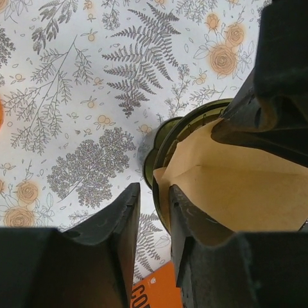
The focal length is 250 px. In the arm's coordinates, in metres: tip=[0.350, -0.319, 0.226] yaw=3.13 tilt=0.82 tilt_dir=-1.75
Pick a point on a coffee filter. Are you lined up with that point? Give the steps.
Coffee filter: pixel (252, 186)
Going straight down, the gripper lands at: (153, 188)
Offset right in the picture ≈ 0.071 m
Offset up in the picture ≈ -0.002 m
Picture right, in the arm's axes = (cos(yaw), sin(yaw)) = (cos(3.13), sin(3.13)) = (-1.000, 0.012)
Picture up, in the arm's axes = (-sin(yaw), cos(yaw)) = (-0.012, -1.000)
Move = offset right × picture right + offset up × picture up = 0.071 × (-1.000, 0.012) + (-0.002) × (-0.012, -1.000) = (-0.071, 0.003) m
New position = tip + move = (0.350, -0.319) + (-0.071, 0.003) = (0.279, -0.316) m
Length of the move = √((-0.071)² + 0.003²) = 0.071 m
Lined up (within 0.02 m)? 0.071 ≥ 0.02, so no
